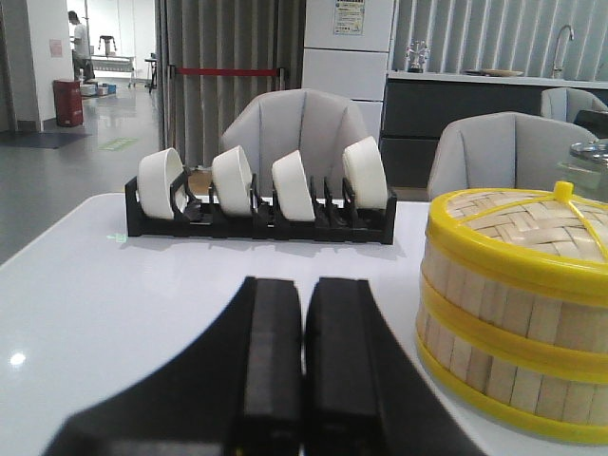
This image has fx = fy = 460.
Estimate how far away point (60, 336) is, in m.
0.448
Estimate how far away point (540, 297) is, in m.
0.336
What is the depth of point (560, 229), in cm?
36.3
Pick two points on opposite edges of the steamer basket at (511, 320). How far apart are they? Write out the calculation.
True size ≈ 20.1 cm
Opposite edges: (512, 190), (512, 423)
Size in pixels = 423 - 190 = 233 px
